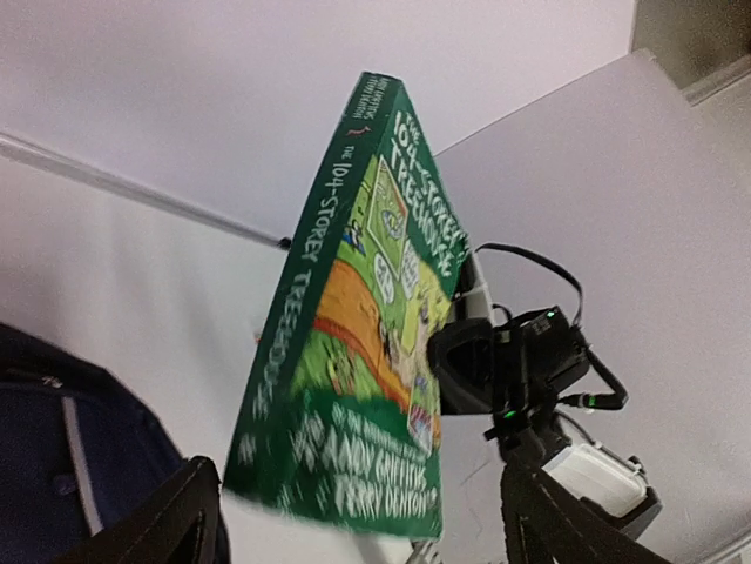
Seen from the gripper's frame, the fingertips reach the bag at [87, 452] by moving 0.196 m to the left, 0.118 m down and 0.077 m forward.
